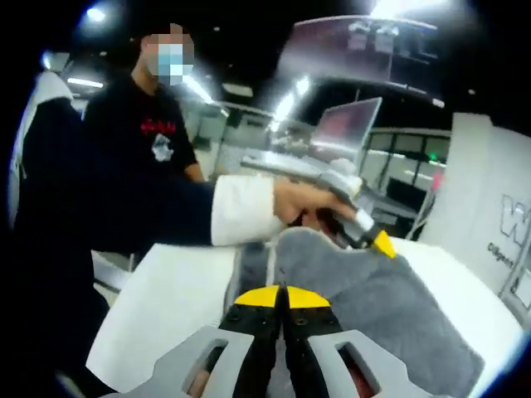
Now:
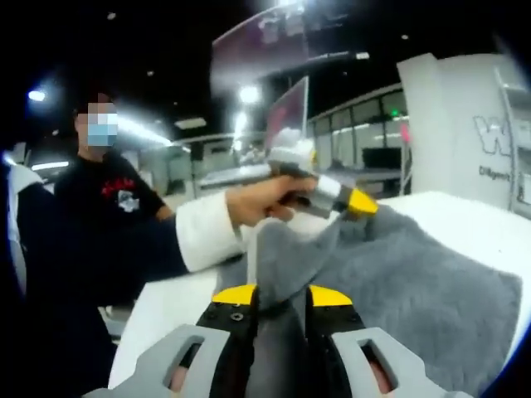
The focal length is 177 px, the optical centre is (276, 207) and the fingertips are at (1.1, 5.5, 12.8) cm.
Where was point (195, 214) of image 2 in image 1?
[237, 190]
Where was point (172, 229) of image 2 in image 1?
[210, 196]
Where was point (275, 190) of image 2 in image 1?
[318, 201]
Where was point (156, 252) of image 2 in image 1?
[185, 215]
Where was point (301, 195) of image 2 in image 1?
[338, 218]
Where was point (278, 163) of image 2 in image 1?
[330, 185]
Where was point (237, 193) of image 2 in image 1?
[285, 188]
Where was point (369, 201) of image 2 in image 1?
[390, 245]
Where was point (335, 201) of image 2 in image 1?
[364, 235]
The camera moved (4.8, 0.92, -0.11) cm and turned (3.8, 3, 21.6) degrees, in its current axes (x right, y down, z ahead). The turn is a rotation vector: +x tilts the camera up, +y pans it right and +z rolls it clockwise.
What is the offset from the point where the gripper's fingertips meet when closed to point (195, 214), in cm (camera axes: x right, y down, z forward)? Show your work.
In image 1: (237, 190)
Lens distortion: too large to triangulate
Depth by eye ~ 23.1 cm
Right of the camera ~ -11.4 cm
Down from the camera ~ 1.0 cm
From the fingertips = (right, down, depth) - fingertips = (-11.4, 1.0, 23.1) - (1.1, 5.5, 12.8) = (-12.5, -4.5, 10.3) cm
Between the fingers? no
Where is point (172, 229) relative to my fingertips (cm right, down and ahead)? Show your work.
In image 1: (210, 196)
Lens distortion: too large to triangulate
Depth by eye ~ 22.3 cm
Right of the camera ~ -14.9 cm
Down from the camera ~ 3.2 cm
From the fingertips = (right, down, depth) - fingertips = (-14.9, 3.2, 22.3) - (1.1, 5.5, 12.8) = (-16.0, -2.3, 9.5) cm
Between the fingers? no
